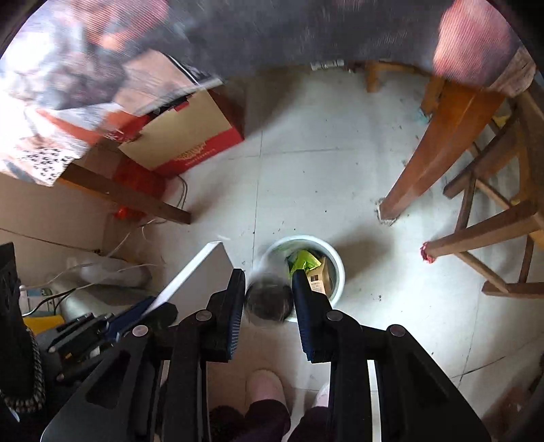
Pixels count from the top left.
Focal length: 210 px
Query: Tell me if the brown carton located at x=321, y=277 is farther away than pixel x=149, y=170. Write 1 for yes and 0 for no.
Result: 0
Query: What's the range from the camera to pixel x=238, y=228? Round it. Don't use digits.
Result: Sixty-seven centimetres.
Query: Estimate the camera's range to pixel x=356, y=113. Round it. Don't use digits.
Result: Sixty-two centimetres.
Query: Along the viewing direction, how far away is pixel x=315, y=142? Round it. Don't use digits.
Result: Sixty-five centimetres.
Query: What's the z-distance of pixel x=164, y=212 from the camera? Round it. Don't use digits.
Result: Sixty-one centimetres.
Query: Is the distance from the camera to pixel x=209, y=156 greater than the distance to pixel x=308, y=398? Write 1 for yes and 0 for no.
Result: 1
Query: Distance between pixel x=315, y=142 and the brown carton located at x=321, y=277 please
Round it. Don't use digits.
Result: Forty-four centimetres.
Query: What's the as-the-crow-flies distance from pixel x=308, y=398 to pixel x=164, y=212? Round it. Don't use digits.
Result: Seventy-six centimetres.
